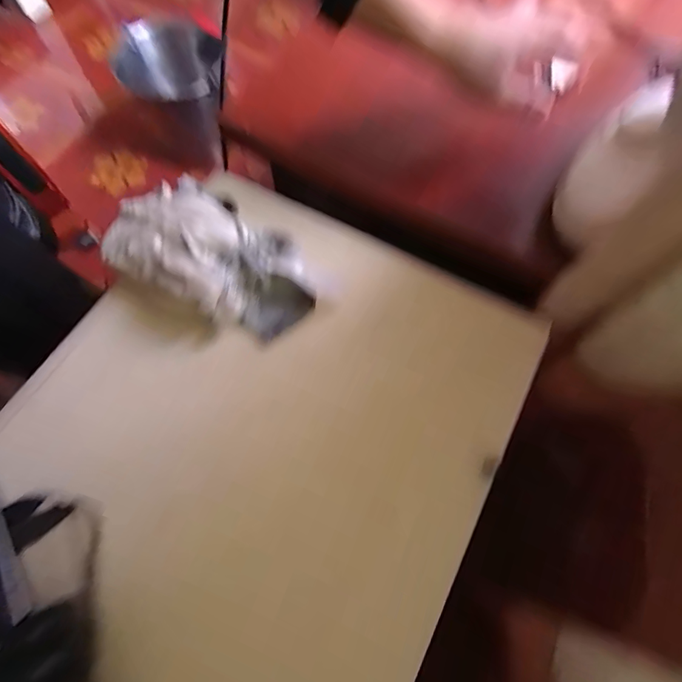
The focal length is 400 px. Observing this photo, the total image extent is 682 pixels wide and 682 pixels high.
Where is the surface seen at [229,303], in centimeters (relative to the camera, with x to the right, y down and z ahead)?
(-9.7, -3.3, 34.5)

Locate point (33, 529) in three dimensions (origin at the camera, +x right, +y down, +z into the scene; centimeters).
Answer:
(-22.4, 13.7, 29.1)

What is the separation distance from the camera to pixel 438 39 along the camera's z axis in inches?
12.35

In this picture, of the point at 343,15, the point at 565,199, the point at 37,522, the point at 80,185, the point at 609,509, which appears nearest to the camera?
the point at 37,522

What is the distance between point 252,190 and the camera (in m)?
0.42

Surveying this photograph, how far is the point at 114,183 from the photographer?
52.63 inches

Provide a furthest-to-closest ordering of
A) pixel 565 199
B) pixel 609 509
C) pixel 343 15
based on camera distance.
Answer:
pixel 609 509, pixel 565 199, pixel 343 15

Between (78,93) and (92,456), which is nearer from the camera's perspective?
(92,456)

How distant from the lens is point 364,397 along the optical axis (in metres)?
0.44

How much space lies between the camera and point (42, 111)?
5.097 ft

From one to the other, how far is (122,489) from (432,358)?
11.82 inches

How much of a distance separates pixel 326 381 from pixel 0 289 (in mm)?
385

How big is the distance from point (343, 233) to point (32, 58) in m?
1.95

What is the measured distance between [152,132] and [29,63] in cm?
52.1

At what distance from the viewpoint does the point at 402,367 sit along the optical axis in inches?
16.55

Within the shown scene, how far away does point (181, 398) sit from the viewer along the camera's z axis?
1.162 ft

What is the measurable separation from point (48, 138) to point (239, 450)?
175.9 cm

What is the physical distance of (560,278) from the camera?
1.233 ft

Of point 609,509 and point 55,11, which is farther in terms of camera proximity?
point 55,11

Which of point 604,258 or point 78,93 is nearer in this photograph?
point 604,258

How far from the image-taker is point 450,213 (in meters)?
0.52

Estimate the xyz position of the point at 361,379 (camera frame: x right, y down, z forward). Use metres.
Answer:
(0.022, 0.042, 0.433)

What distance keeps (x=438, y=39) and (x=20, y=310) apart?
517mm
